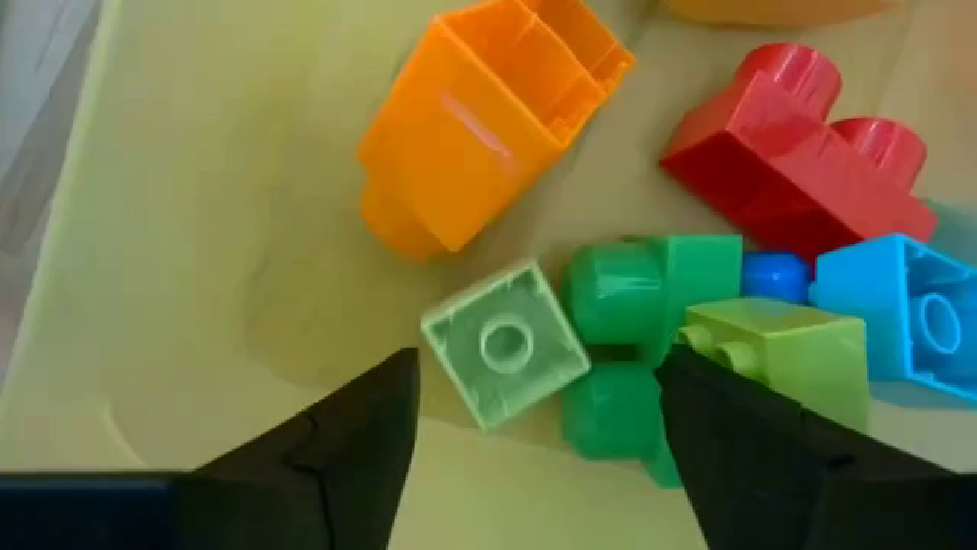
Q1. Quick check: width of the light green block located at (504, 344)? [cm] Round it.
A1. I'd say 3 cm.

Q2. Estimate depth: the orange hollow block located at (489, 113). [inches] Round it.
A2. Maybe 3 in.

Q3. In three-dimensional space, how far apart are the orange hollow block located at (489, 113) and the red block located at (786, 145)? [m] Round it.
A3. They're about 0.08 m apart.

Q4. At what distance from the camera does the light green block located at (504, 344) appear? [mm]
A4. It's roughly 123 mm from the lens.

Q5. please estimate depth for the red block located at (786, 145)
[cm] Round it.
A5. The depth is 12 cm.

